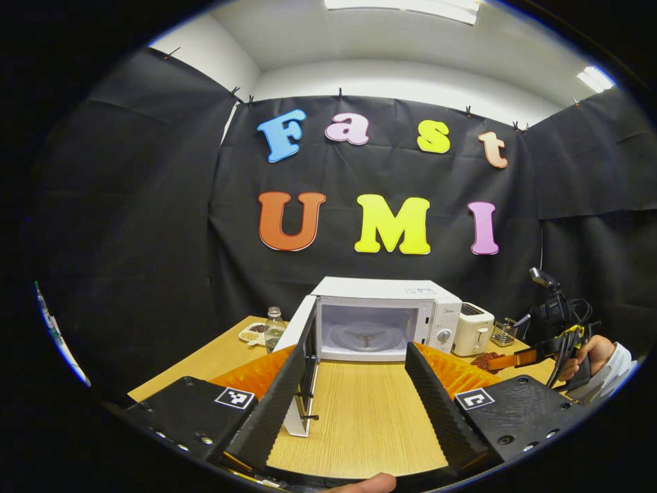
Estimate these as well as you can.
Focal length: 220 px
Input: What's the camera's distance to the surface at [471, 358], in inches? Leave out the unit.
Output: 18.9
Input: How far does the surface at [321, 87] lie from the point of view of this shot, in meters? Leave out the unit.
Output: 0.990
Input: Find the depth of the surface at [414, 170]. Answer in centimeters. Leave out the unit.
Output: 92.9
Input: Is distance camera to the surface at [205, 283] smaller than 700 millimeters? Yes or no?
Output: no
